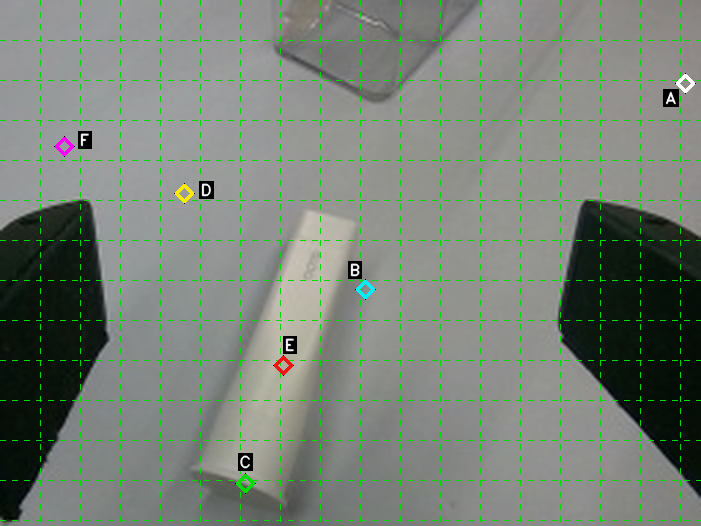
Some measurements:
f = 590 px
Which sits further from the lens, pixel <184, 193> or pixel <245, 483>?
Pixel <184, 193>

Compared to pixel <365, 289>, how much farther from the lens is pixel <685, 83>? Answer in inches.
2.5 inches

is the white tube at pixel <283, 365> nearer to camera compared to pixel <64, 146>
Yes

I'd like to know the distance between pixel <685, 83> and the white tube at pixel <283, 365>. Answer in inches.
8.6 inches

